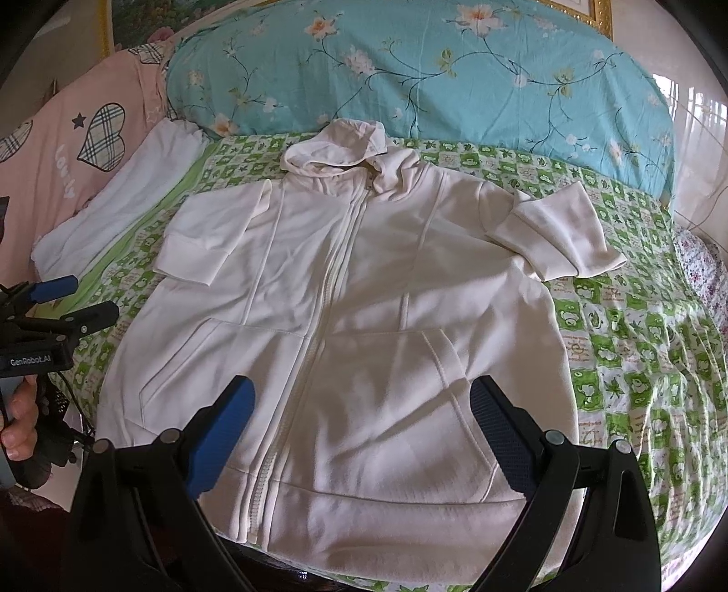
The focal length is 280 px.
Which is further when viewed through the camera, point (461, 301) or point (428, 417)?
point (461, 301)

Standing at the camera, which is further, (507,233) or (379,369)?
(507,233)

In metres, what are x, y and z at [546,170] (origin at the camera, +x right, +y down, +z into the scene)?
(0.372, -0.260, 0.428)

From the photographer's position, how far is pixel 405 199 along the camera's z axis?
0.44 m

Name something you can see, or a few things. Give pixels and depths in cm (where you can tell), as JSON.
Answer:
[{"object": "large teal floral pillow", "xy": [409, 78], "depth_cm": 43.3}, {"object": "folded white towel", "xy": [113, 214]}, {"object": "green patterned bedsheet", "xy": [636, 364]}, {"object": "pink pillow", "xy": [68, 136]}, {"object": "cream zip-up hoodie", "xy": [354, 319], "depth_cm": 28.6}]

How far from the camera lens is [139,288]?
0.35m

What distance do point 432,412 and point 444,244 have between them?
0.693 ft

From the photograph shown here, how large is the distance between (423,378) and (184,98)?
92.8cm

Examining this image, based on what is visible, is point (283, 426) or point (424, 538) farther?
point (283, 426)

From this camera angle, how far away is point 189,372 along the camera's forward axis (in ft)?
0.81

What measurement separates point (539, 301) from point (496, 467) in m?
0.17

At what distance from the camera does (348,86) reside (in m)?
0.48

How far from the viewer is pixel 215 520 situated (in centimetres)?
14.7

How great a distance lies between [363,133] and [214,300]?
401mm

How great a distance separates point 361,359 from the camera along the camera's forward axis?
24.8cm

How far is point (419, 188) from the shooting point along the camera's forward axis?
440 mm

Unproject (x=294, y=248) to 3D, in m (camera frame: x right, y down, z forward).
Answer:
(-0.093, -0.071, 0.374)

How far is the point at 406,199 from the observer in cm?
44.4
